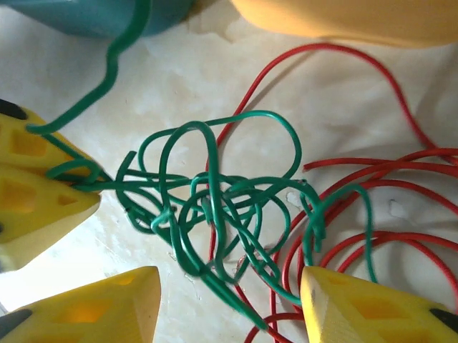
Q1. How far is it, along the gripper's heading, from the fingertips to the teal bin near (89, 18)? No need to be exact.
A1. 12 centimeters along the approach axis.

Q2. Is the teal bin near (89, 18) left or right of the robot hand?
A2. The teal bin near (89, 18)? left.

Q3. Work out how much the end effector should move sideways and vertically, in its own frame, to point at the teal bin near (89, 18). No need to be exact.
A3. Move the gripper 8 centimeters left and 8 centimeters up.

